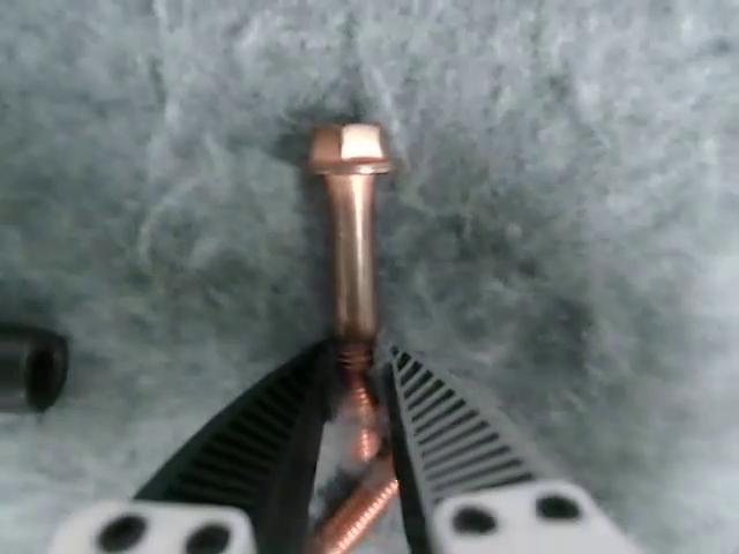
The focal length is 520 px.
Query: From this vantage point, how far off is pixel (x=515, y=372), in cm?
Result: 12.1
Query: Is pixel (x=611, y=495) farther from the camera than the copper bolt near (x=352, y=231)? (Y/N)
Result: Y
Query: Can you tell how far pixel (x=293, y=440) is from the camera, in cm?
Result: 9.5
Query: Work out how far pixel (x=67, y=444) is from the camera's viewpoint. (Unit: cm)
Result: 11.8
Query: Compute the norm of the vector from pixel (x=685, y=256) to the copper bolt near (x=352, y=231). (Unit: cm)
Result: 7.6
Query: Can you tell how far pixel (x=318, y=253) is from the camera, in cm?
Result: 11.4
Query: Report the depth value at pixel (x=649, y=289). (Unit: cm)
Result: 12.0
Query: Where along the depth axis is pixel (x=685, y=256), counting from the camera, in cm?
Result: 11.9
